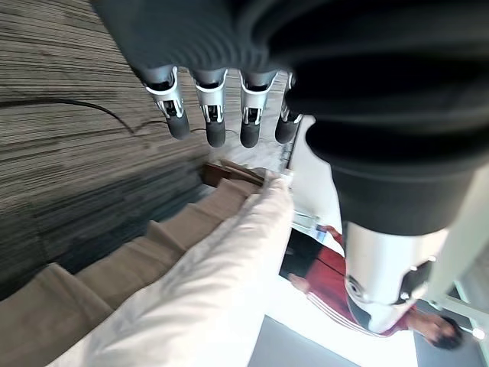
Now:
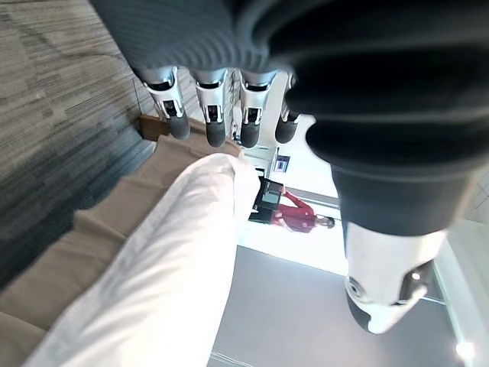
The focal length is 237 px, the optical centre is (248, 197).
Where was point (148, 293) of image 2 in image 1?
[200, 299]
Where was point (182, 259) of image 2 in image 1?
[231, 279]
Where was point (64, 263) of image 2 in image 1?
[133, 259]
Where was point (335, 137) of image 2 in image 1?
on the gripper
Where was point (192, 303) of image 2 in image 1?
[233, 325]
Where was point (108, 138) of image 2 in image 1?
[178, 175]
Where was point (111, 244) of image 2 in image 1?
[172, 253]
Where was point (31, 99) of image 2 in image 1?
[140, 133]
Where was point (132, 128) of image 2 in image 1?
[197, 172]
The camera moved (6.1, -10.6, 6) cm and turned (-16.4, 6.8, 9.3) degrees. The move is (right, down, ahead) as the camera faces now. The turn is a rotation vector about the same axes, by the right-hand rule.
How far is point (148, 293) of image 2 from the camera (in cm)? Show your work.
In image 1: (200, 299)
Lens distortion: small
Without the rotation = (200, 299) rotated by (16.4, -6.8, -9.3) degrees = (186, 236)
Disparity in y = 236 - 293 = -57 px
Pixels from centre = 236 - 197 = 39 px
Depth = (focal length × move down - pixels from centre × move ahead) / disparity = (237 × (-10.6) - 39 × 6) / (-57) = (-2512.2 - 234) / (-57) = -2746.2 / (-57) = 48.2 cm
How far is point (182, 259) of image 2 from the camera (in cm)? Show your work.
In image 1: (231, 279)
Lens distortion: small
Without the rotation = (231, 279) rotated by (16.4, -6.8, -9.3) degrees = (212, 213)
Disparity in y = 213 - 259 = -46 px
Pixels from centre = 213 - 197 = 16 px
Depth = (focal length × move down - pixels from centre × move ahead) / disparity = (237 × (-10.6) - 16 × 6) / (-46) = (-2512.2 - 96) / (-46) = -2608.2 / (-46) = 56.7 cm
